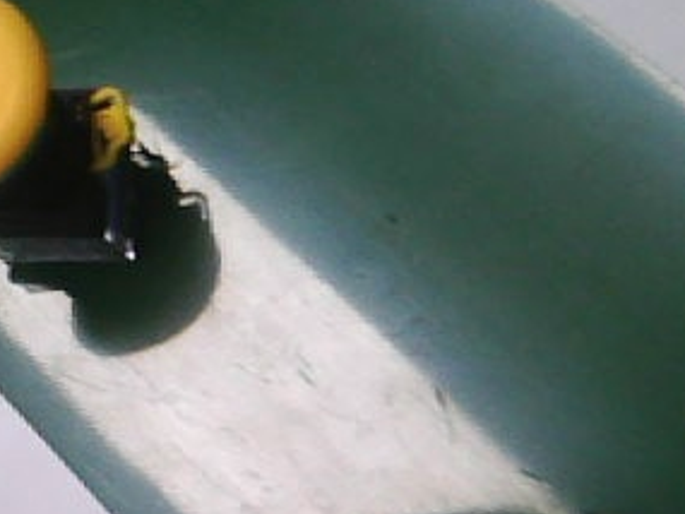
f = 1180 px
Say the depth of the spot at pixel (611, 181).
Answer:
The spot at pixel (611, 181) has a depth from the camera of 25.2 centimetres.
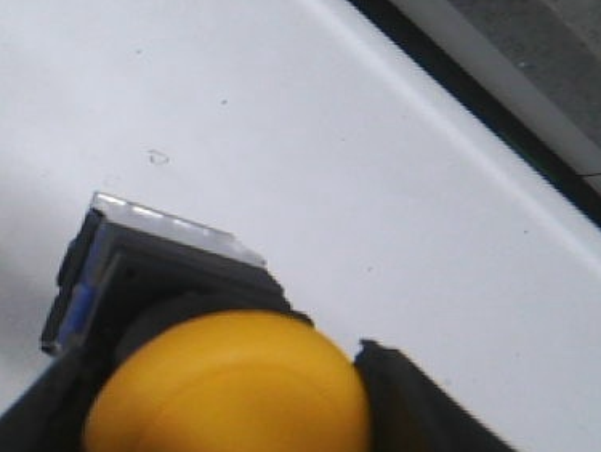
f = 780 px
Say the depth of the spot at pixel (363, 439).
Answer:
The spot at pixel (363, 439) has a depth from the camera of 10.9 centimetres.
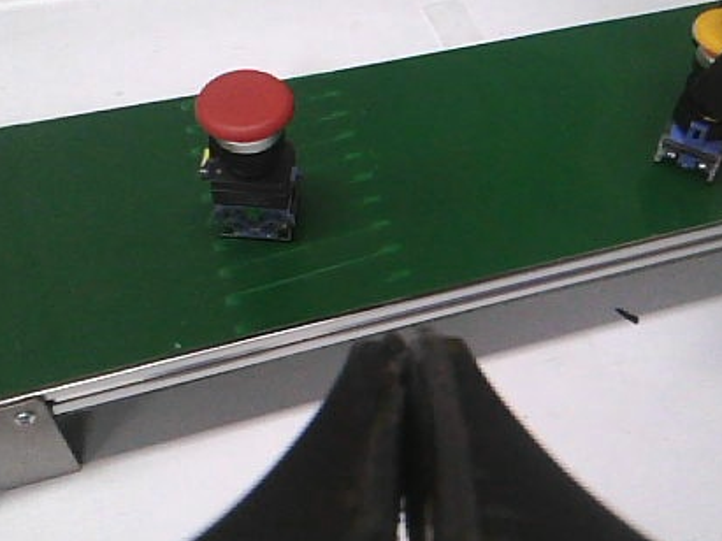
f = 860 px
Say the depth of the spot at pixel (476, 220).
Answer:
The spot at pixel (476, 220) has a depth from the camera of 39.4 centimetres.
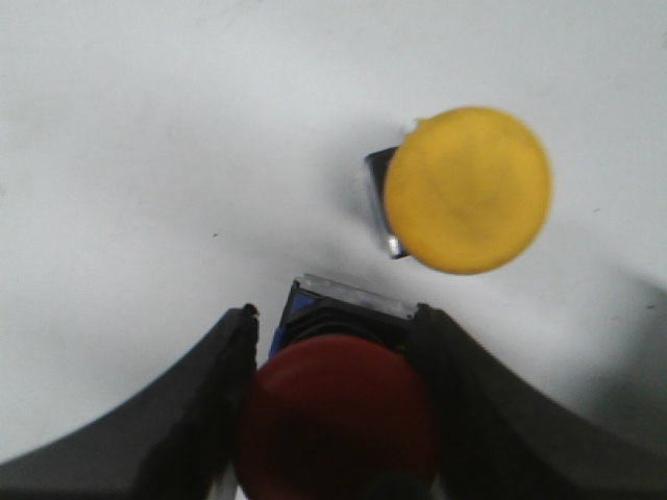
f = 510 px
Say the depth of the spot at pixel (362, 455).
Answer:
The spot at pixel (362, 455) has a depth from the camera of 9.9 centimetres.
